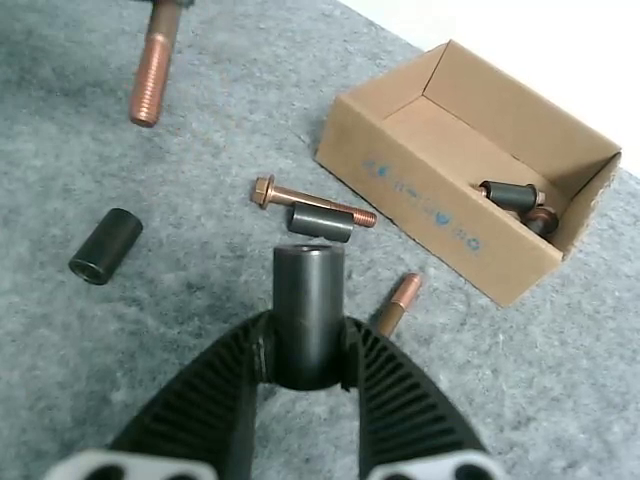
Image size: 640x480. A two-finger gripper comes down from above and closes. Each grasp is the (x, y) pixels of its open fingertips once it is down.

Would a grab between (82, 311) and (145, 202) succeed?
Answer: Yes

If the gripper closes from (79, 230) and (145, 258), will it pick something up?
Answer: Yes

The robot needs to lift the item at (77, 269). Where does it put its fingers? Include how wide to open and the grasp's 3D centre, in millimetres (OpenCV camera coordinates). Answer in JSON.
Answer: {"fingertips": [[69, 235], [150, 262]], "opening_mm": 40, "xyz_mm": [-105, 4, 215]}

